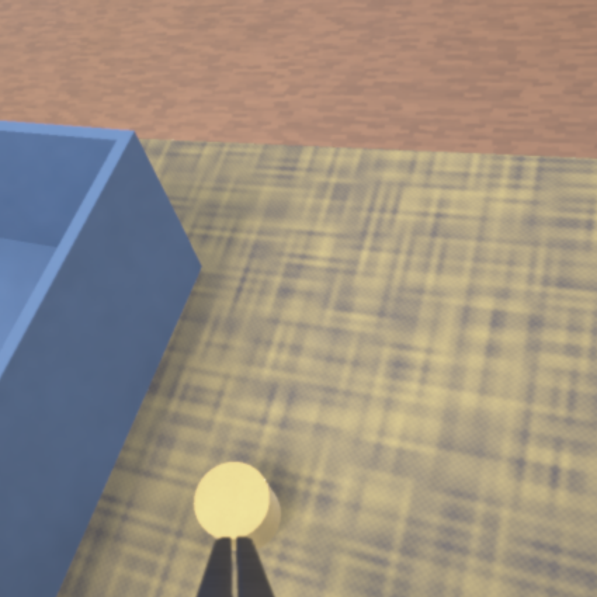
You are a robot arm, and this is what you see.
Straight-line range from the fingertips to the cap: 2.6 centimeters.
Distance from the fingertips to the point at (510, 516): 7.9 centimeters.
